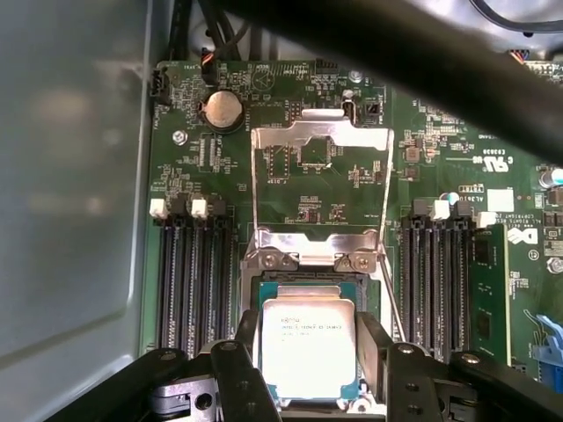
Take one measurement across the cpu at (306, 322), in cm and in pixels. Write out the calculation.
Real size ~ 5.3 cm
Edge pixels: (306, 279), (308, 400)
Size in pixels = sqrt((308 - 306)**2 + (400 - 279)**2) = 121 px
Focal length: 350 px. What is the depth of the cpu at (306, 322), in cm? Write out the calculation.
Distance = focal length * real size / size in pixels = 350 * 5.3 / 121 = 15.3 cm
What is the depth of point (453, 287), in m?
0.171
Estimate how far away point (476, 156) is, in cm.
17.9
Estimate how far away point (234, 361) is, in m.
0.098
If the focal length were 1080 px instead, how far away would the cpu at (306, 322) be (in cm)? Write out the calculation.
Distance = focal length * real size / size in pixels = 1080 * 5.3 / 121 = 47.3 cm
